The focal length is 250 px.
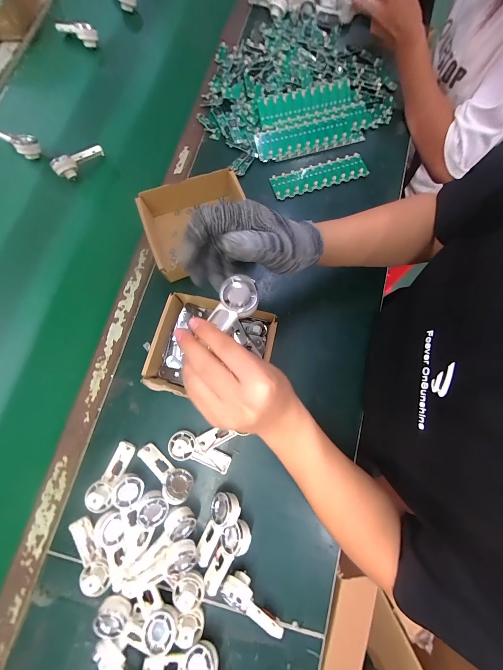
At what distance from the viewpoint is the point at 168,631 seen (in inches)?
12.11

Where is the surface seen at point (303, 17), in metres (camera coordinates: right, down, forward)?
(0.106, -0.647, 0.508)

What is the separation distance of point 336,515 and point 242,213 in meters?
0.337

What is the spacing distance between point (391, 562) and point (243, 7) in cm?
98.8

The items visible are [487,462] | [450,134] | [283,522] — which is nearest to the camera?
[487,462]

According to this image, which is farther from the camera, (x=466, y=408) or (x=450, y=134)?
(x=450, y=134)

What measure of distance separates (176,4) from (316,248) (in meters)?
0.920

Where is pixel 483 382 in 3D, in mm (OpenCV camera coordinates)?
(178, 36, 191)

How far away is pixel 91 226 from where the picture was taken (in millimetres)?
533

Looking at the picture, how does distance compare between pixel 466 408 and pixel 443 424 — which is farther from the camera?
pixel 443 424

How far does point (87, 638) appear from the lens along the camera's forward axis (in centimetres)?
33.3

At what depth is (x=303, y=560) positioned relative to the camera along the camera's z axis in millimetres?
354

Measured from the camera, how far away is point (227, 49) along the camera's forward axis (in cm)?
49.6

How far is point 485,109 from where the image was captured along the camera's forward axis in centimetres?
39.7

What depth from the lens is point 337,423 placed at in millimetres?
370

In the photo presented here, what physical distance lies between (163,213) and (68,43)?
0.449 metres

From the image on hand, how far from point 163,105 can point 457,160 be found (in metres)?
0.721

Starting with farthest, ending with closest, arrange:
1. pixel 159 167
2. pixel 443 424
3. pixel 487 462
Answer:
pixel 159 167
pixel 443 424
pixel 487 462

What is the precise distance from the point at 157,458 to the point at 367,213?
451mm

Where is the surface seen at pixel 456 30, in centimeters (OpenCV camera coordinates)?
(38.1, -56.8, 46.5)

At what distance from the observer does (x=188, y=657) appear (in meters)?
0.308

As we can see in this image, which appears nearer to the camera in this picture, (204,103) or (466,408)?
(466,408)

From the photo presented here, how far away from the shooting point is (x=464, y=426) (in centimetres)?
20.3
